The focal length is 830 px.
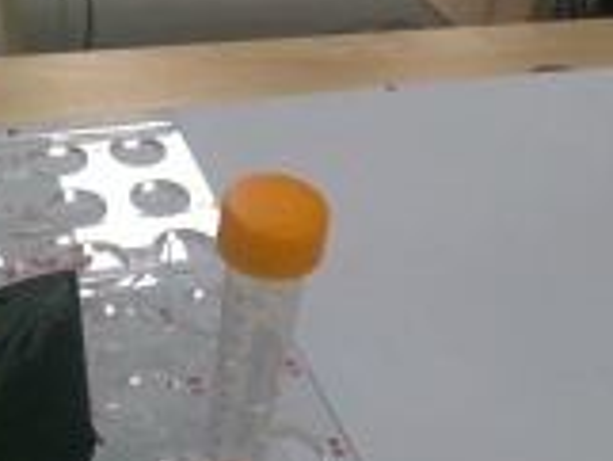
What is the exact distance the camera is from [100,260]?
22.0 centimetres

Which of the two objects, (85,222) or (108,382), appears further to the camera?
(85,222)

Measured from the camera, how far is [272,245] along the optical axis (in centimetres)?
15.5

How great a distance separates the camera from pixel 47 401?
82 millimetres

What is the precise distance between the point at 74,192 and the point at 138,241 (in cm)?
2.8

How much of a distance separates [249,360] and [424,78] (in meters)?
0.375

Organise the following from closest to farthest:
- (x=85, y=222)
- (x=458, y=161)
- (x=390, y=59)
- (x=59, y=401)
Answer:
(x=59, y=401) < (x=85, y=222) < (x=458, y=161) < (x=390, y=59)

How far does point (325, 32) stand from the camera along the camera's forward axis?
209.0 centimetres

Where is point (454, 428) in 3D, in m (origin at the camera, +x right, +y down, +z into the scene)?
(0.051, 0.068, 0.279)

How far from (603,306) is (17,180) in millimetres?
235

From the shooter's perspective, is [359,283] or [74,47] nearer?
[359,283]

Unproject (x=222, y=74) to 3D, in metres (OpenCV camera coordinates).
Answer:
(-0.048, -0.089, 0.488)

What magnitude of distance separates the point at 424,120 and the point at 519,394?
0.187 m

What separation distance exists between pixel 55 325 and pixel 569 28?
0.594 m

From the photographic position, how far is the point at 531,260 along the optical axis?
0.360m

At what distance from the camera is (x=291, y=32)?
2.062m

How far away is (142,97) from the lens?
45.6 cm

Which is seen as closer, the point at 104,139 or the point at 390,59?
the point at 104,139

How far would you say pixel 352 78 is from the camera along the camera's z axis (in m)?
0.507

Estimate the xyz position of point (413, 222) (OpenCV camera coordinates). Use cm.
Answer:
(4.8, -0.3, 37.0)

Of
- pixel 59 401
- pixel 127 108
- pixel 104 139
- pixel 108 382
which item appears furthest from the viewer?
pixel 127 108

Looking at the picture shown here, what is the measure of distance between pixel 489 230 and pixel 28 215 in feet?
0.699

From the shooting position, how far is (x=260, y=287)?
0.161 m
